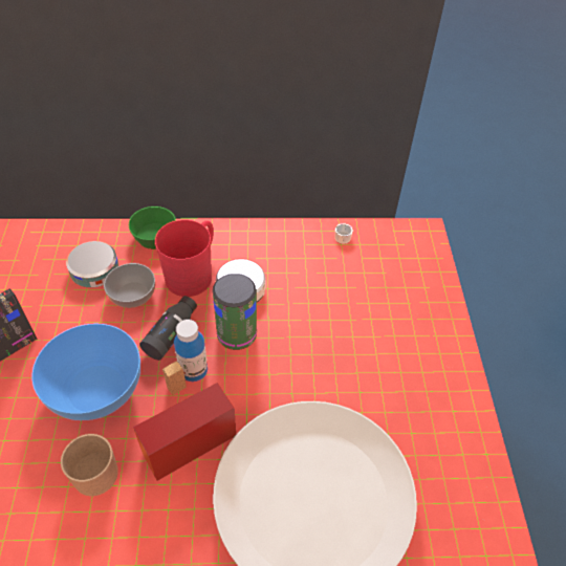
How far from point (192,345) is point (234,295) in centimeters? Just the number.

9.6

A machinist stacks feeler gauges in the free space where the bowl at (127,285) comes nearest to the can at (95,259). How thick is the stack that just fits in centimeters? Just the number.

0.8

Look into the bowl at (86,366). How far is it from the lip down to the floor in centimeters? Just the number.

6.4

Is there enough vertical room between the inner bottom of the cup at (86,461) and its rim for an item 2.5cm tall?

Yes

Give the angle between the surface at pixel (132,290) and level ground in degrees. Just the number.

0

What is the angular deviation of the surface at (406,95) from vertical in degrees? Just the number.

0

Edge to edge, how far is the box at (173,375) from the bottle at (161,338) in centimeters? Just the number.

4.0

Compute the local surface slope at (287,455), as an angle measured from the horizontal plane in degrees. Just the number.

0

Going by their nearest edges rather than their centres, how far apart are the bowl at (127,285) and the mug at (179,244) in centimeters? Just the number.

1.5

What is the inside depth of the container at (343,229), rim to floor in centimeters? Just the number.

2.0

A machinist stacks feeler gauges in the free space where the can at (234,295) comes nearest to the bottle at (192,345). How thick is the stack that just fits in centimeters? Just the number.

3.8

